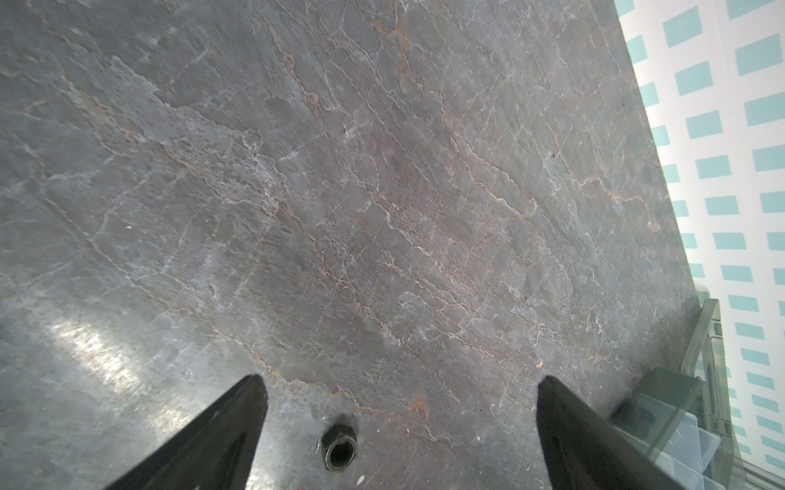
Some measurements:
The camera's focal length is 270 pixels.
With respect to the fingers, the black nut at x=339, y=439 is located on the left.
The along-axis distance from the fingertips to the black nut at x=339, y=439 works out to 38 mm.
